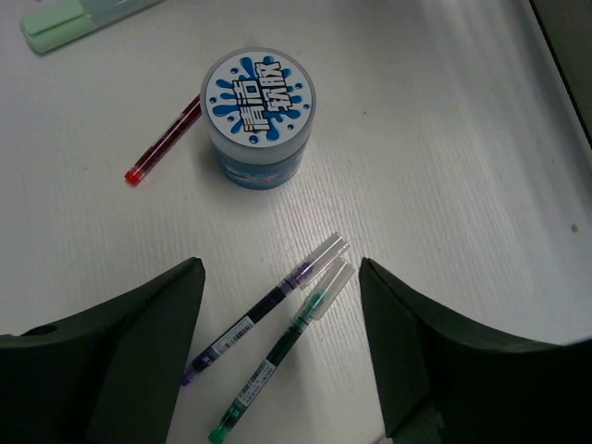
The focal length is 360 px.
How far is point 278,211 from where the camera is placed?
0.848 feet

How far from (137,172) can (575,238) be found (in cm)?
33.2

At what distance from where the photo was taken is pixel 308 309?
0.245m

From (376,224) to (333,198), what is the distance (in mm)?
37

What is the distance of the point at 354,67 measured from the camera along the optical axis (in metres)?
0.287

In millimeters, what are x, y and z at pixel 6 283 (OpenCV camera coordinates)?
(-187, 36, 231)

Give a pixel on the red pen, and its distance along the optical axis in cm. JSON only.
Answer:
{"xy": [165, 141], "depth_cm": 25.3}

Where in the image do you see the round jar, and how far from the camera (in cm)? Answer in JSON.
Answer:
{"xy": [257, 115], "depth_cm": 19.7}

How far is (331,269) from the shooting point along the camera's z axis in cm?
25.3

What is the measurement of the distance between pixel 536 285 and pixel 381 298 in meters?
0.215

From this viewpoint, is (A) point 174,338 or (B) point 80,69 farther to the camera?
(B) point 80,69

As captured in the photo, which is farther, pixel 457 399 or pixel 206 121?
pixel 206 121

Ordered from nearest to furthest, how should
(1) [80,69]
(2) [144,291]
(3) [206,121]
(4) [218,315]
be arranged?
(2) [144,291] → (3) [206,121] → (4) [218,315] → (1) [80,69]

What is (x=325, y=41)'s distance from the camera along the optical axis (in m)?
0.289

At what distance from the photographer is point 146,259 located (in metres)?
0.243

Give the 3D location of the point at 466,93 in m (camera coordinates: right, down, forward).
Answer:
(0.139, -0.109, 0.293)

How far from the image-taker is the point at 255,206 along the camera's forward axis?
10.13 inches

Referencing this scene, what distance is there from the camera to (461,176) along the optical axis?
0.279m

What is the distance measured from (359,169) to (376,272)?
0.154m
